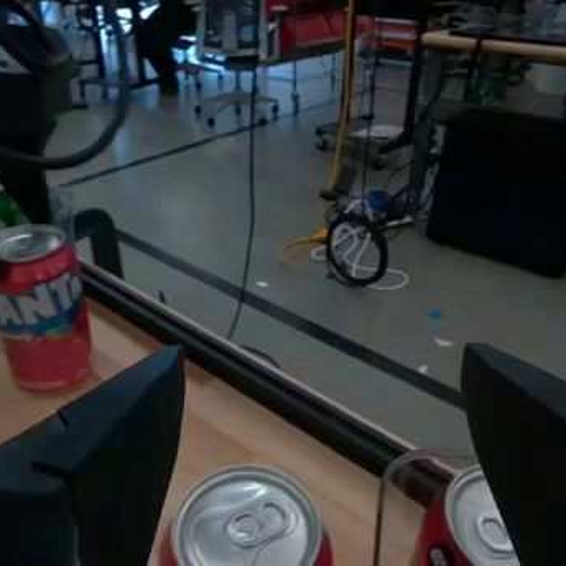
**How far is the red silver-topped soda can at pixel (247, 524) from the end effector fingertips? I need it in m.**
0.115

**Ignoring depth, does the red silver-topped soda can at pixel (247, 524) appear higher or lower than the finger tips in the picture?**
lower

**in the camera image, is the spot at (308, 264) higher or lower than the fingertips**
higher

